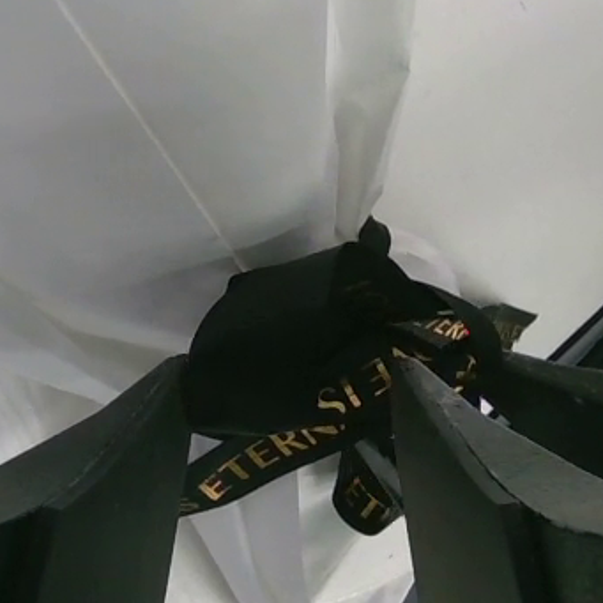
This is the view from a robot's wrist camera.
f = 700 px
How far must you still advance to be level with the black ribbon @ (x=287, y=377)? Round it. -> about 1 cm
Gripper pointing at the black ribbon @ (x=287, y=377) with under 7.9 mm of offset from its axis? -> nope
